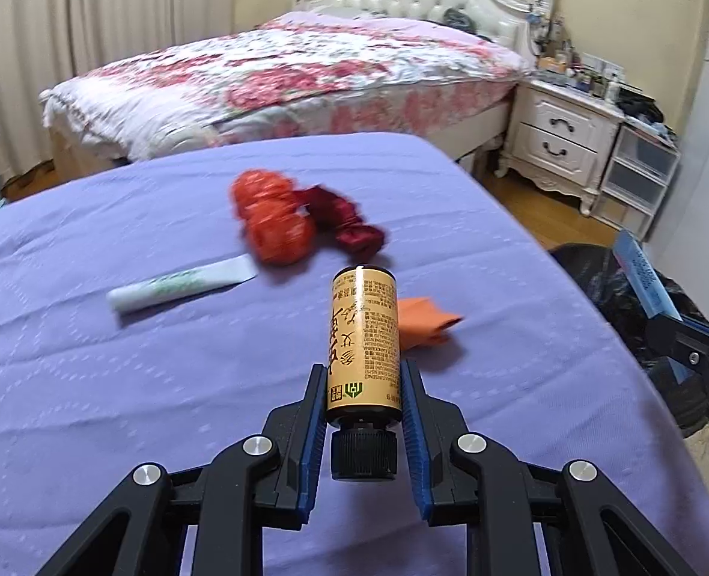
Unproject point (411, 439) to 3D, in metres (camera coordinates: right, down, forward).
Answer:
(0.014, 0.038, 0.086)

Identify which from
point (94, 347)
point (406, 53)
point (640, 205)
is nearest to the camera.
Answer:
point (94, 347)

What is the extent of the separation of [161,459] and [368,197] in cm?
24.3

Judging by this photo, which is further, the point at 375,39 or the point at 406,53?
the point at 375,39

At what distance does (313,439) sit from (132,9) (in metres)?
3.003

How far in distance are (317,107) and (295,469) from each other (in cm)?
68.7

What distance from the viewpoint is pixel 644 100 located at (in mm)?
1144

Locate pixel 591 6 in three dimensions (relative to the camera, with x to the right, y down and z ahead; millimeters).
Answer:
(1242, -1485, 1204)

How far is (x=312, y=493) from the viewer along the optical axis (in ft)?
0.236

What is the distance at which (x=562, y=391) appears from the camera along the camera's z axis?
0.551 feet

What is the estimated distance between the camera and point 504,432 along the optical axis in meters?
0.154

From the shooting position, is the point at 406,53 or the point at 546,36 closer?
the point at 406,53

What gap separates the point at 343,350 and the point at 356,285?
0.023 m

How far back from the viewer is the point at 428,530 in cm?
12.2

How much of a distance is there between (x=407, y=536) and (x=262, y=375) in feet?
0.330

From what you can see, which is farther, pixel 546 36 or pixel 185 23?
pixel 185 23

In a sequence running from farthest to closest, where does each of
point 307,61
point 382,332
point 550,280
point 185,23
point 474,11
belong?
point 185,23, point 474,11, point 307,61, point 550,280, point 382,332

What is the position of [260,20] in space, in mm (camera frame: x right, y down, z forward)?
(-835, -2315, 2515)

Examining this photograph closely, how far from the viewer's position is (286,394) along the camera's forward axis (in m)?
0.167

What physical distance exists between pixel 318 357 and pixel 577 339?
0.153 m

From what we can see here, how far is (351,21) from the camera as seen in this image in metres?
1.683

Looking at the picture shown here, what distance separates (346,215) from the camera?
0.791 ft

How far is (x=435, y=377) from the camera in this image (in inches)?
6.94
